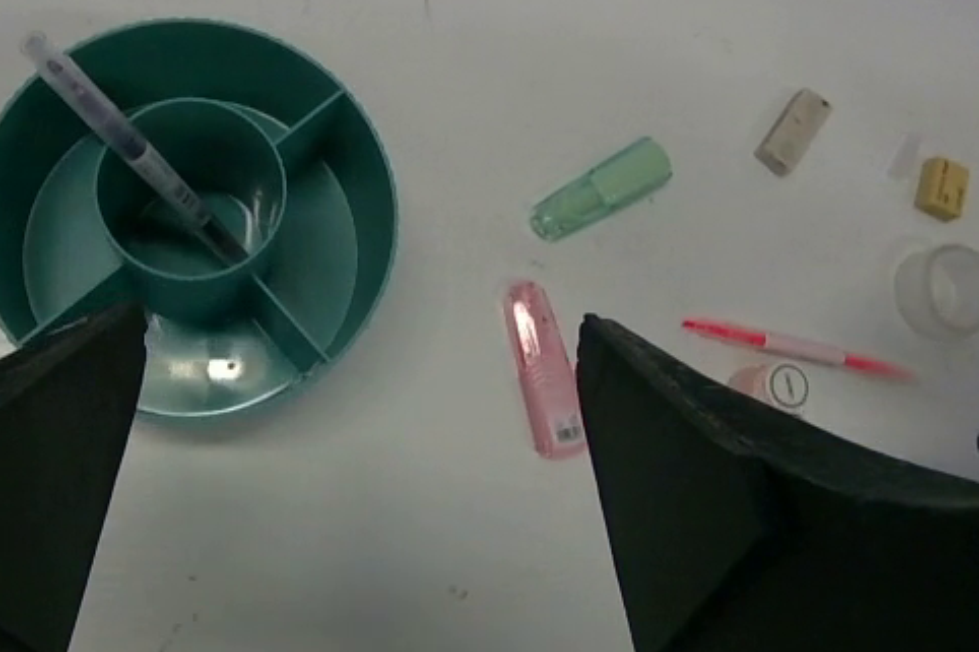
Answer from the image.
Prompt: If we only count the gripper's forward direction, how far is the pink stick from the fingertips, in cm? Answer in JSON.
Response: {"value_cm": 11.3}

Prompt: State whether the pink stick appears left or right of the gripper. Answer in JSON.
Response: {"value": "right"}

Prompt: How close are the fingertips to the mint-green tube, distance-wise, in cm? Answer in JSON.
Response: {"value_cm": 29.0}

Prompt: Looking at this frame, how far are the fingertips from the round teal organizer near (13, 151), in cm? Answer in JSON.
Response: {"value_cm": 20.5}

